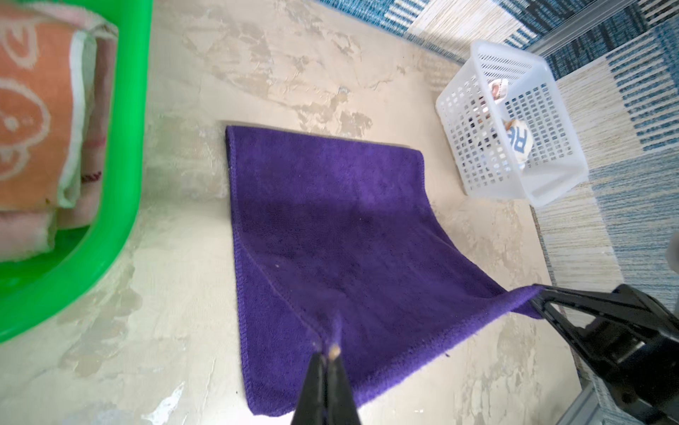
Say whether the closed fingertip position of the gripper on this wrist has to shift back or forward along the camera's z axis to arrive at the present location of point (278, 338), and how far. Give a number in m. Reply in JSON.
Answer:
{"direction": "forward", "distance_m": 0.141}

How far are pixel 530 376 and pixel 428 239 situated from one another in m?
0.338

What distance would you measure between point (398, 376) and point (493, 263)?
1.455 ft

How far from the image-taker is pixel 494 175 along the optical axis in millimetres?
386

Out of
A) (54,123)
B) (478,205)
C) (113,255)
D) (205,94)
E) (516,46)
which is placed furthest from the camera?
(516,46)

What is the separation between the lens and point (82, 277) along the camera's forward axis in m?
0.114

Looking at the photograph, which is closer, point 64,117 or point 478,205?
point 64,117

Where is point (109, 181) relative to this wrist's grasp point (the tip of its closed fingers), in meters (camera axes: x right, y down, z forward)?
(-0.113, -0.063, 0.031)

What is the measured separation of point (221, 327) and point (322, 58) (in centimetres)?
34.9

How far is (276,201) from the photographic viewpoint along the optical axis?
26.8 cm

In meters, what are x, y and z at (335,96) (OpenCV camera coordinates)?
(0.014, -0.149, 0.349)

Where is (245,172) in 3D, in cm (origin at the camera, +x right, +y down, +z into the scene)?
(-8.7, -3.3, 25.7)

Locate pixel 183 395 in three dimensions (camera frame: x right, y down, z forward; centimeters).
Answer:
(-11.6, 14.6, 19.5)

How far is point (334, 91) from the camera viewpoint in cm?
35.0

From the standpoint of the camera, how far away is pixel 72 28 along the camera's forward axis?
0.538ft

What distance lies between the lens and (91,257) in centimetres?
11.6

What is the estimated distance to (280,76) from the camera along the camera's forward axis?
12.20 inches

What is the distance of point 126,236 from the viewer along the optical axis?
0.126 m

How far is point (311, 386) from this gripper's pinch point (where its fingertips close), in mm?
24

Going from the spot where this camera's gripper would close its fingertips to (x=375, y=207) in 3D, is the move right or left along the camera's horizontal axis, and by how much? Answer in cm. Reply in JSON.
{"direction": "right", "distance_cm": 7.1}

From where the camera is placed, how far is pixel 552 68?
22.82 inches

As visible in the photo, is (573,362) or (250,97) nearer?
(250,97)

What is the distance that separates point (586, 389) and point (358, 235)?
655 mm

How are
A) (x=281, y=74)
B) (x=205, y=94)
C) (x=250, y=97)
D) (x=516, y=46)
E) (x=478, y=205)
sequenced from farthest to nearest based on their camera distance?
1. (x=516, y=46)
2. (x=478, y=205)
3. (x=281, y=74)
4. (x=250, y=97)
5. (x=205, y=94)

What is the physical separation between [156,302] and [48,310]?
3.93 inches

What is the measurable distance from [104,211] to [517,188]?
0.460 m

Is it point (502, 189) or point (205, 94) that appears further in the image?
point (502, 189)
